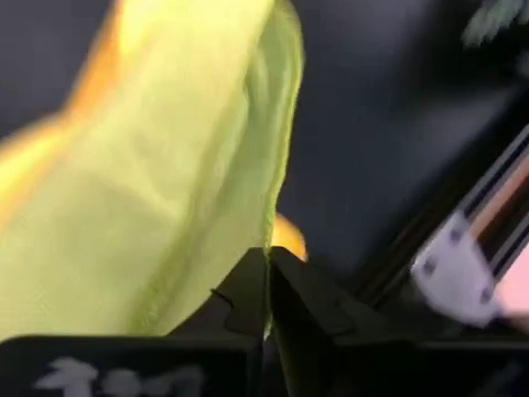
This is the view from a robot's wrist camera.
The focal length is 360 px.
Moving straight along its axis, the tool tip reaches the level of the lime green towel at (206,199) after 62 millimetres.
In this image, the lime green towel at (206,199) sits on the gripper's left.
